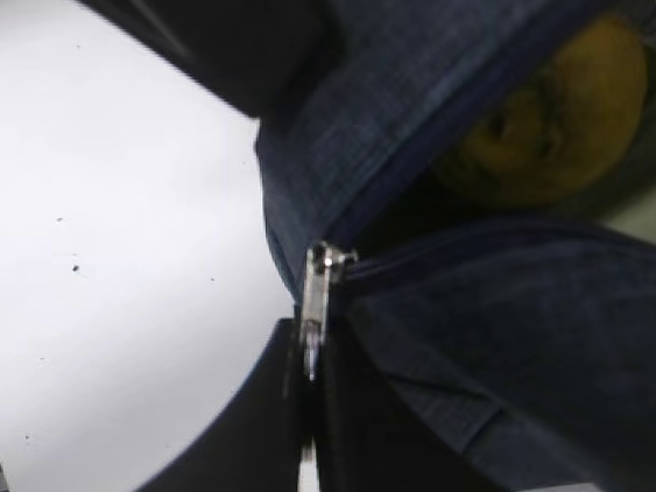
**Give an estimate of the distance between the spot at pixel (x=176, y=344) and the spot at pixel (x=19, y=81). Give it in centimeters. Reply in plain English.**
~22.1 centimeters

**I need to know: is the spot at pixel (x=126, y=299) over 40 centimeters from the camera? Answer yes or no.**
no

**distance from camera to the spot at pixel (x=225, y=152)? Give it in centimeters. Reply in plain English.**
32.1 centimeters from the camera.

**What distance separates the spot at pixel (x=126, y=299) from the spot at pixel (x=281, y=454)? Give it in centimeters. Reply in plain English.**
I'd say 23.8 centimeters.

